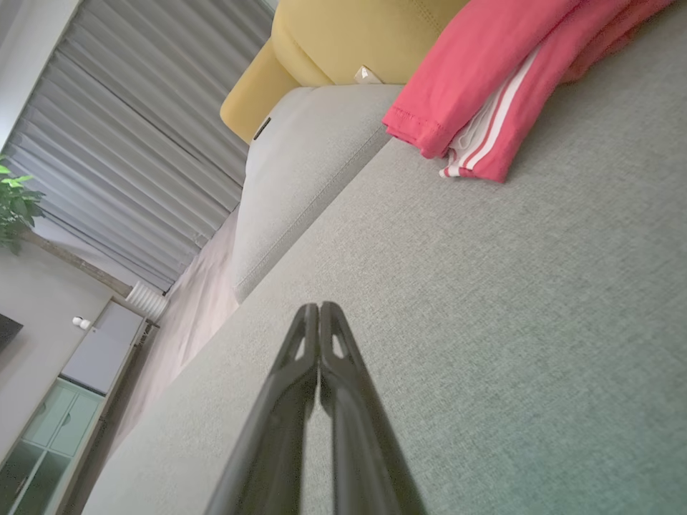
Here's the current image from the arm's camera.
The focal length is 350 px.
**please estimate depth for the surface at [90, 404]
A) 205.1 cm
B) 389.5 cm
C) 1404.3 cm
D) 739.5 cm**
A

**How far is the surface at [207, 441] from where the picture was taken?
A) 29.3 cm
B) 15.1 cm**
A

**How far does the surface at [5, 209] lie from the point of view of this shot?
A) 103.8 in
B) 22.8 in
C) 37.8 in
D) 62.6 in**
A

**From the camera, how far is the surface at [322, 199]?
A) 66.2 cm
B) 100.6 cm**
A

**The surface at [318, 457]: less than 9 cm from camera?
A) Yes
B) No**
B

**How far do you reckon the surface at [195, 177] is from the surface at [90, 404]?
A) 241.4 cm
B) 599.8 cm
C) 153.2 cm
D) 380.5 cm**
A

